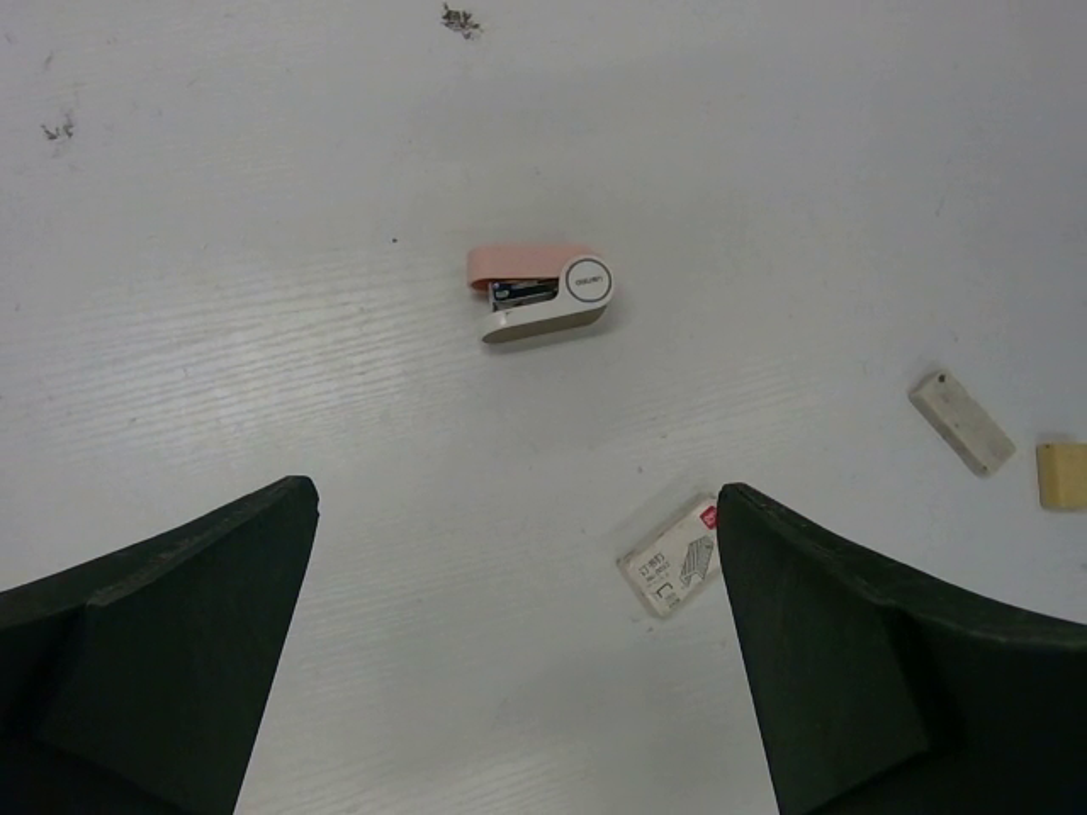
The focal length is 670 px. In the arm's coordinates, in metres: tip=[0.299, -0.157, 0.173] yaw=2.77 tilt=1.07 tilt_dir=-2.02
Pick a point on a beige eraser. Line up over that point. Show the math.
Beige eraser: at (1055, 488)
Spot straight below the gripper: (479, 517)
Error right in the picture ≈ 0.286 m
Error up in the picture ≈ 0.015 m
Picture right, in the arm's axes = (cos(yaw), sin(yaw)) = (cos(2.77), sin(2.77)) = (-0.932, 0.363)
Picture up, in the arm's axes = (-sin(yaw), cos(yaw)) = (-0.363, -0.932)
Move = error right * picture right + error up * picture up = 0.286 * (-0.932, 0.363) + 0.015 * (-0.363, -0.932) = (-0.272, 0.090) m
Target = tip + move = (0.299, -0.157) + (-0.272, 0.090) = (0.027, -0.067) m
Distance to move = sqrt((-0.272)^2 + 0.090^2) = 0.287 m
Lined up before the move (within 0.02 m)? 0.287 >= 0.02, so no
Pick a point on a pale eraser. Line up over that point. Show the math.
Pale eraser: at (957, 416)
Spot straight below the gripper: (479, 517)
Error right in the picture ≈ 0.234 m
Error up in the picture ≈ 0.049 m
Picture right, in the arm's axes = (cos(yaw), sin(yaw)) = (cos(2.77), sin(2.77)) = (-0.932, 0.363)
Picture up, in the arm's axes = (-sin(yaw), cos(yaw)) = (-0.363, -0.932)
Move = error right * picture right + error up * picture up = 0.234 * (-0.932, 0.363) + 0.049 * (-0.363, -0.932) = (-0.236, 0.039) m
Target = tip + move = (0.299, -0.157) + (-0.236, 0.039) = (0.063, -0.118) m
Distance to move = sqrt((-0.236)^2 + 0.039^2) = 0.239 m
Lined up before the move (within 0.02 m)? 0.239 >= 0.02, so no
